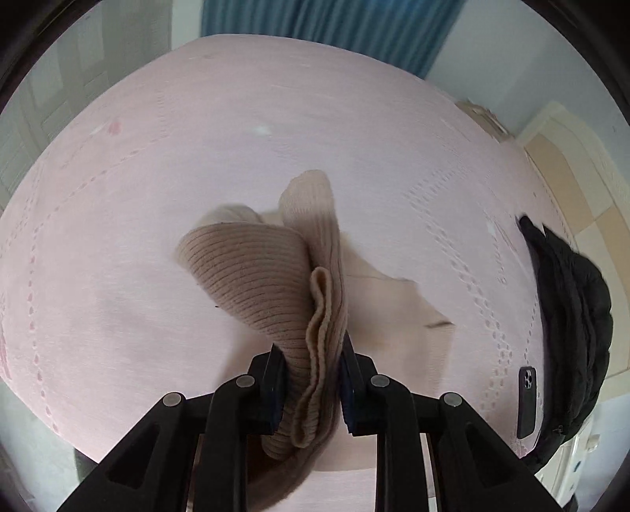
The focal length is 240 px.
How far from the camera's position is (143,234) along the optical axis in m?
0.272

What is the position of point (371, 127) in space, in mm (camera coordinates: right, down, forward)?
(149, -355, 498)

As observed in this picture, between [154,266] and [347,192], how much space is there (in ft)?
1.014

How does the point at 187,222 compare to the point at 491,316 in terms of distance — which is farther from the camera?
the point at 491,316

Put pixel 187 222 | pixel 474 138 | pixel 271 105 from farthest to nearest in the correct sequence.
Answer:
pixel 474 138, pixel 271 105, pixel 187 222

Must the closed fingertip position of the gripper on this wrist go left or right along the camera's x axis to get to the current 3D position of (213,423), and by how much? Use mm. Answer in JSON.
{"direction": "left", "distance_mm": 27}

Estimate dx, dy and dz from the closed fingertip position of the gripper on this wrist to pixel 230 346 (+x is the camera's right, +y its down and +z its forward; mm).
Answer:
(-86, 44, 114)

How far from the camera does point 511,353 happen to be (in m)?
0.328

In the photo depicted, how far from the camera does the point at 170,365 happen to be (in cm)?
21.9

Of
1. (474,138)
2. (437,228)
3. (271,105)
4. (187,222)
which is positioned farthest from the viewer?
(474,138)

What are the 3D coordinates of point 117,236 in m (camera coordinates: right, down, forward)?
(-0.274, -0.053, 0.261)

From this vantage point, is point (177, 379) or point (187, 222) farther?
point (187, 222)

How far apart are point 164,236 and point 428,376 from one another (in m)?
0.395

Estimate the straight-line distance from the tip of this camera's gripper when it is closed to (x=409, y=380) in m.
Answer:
0.200

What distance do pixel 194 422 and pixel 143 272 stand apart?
0.858ft

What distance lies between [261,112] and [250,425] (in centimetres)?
54.9

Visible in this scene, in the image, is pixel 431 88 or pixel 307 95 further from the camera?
pixel 431 88

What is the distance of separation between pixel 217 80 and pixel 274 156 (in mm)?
406

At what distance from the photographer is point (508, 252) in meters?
0.441

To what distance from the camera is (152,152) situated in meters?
0.333

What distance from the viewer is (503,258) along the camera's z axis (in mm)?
426

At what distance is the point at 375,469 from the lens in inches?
8.36

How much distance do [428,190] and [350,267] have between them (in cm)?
28.1

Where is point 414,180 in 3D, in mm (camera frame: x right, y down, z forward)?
(212, -190, 439)

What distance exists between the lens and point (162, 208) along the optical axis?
0.964 feet

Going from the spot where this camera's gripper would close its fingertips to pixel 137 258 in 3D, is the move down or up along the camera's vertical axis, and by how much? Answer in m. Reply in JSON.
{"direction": "up", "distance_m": 0.054}

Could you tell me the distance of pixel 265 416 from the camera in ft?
0.216
